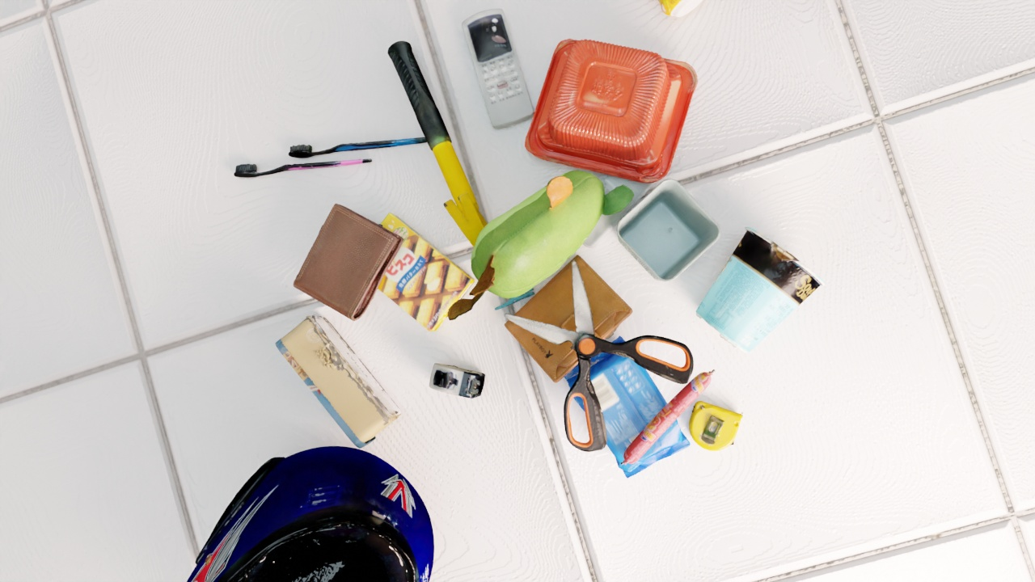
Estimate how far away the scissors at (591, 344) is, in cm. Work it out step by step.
Opposite edges: (507, 315), (605, 443)
True size across the line of sight ≈ 18.7 cm
Size in the image = √((605 - 507)² + (443 - 315)²) = 161 px
Focal length ≈ 740 px
Depth = focal length × true size / size in the image = 740 × 18.7 / 161 = 86.0 cm
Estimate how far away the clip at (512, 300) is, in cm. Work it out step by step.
Opposite edges: (495, 308), (534, 291)
True size across the line of sight ≈ 5.5 cm
Size in the image = √((534 - 495)² + (308 - 291)²) = 43 px
Depth = focal length × true size / size in the image = 740 × 5.5 / 43 = 94.7 cm
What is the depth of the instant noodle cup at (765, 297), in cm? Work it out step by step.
Opposite edges: (789, 252), (719, 333)
True size across the line of sight ≈ 12.6 cm
Size in the image = √((789 - 719)² + (333 - 252)²) = 107 px
Depth = focal length × true size / size in the image = 740 × 12.6 / 107 = 87.1 cm
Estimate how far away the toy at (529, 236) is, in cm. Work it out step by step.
Opposite edges: (448, 317), (626, 186)
True size across the line of sight ≈ 25.3 cm
Size in the image = √((626 - 448)² + (317 - 186)²) = 221 px
Depth = focal length × true size / size in the image = 740 × 25.3 / 221 = 84.7 cm
